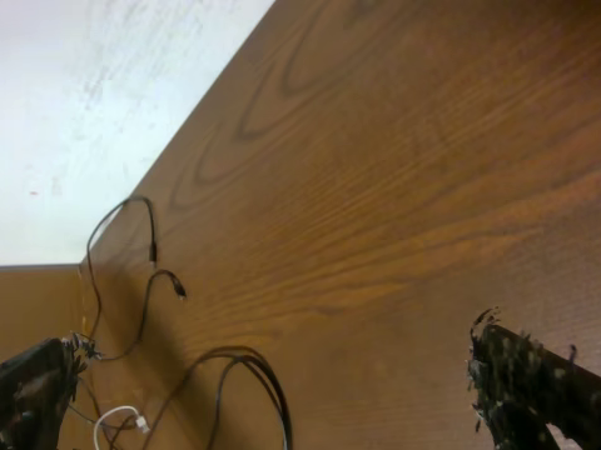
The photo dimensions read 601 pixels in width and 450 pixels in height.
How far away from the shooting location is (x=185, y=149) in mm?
602

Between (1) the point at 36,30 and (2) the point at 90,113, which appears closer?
(1) the point at 36,30

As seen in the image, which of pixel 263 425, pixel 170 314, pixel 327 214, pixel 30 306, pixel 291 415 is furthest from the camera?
pixel 30 306

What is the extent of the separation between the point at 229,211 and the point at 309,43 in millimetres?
221

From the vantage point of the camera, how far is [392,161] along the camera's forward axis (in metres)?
0.351

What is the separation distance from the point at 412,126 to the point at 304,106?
0.129 meters

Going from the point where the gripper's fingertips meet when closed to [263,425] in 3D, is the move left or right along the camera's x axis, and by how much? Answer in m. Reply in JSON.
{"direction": "left", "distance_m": 0.033}

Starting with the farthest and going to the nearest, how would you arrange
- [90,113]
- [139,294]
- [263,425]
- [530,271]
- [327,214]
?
[139,294] > [90,113] > [263,425] > [327,214] > [530,271]

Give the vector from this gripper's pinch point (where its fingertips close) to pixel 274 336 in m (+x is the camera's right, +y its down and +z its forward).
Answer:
(-0.019, 0.090, 0.357)

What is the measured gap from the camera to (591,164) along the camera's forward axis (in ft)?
0.839

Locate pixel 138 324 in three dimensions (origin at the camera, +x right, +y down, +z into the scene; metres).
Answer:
(-0.297, 0.182, 0.717)

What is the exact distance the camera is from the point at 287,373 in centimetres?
43.6

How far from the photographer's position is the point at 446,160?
1.042 feet

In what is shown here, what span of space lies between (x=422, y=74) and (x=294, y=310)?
253 mm

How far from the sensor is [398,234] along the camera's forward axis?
345 millimetres

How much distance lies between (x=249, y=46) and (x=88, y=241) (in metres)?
0.633

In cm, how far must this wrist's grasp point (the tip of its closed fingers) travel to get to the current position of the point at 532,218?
24.5

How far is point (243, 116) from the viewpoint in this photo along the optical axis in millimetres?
499

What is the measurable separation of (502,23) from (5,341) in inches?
40.04

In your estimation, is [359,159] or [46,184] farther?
[46,184]

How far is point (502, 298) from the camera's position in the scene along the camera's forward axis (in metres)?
0.289

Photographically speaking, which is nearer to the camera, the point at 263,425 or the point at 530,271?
the point at 530,271

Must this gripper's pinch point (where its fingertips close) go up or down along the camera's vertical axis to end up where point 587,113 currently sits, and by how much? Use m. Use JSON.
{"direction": "up", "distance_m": 0.101}

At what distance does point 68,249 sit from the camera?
90.0 cm

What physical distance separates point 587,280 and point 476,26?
0.187 meters

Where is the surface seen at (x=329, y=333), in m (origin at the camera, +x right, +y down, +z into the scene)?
(0.027, 0.104, 0.396)

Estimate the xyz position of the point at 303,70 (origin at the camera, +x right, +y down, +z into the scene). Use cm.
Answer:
(0.2, -16.2, 42.7)
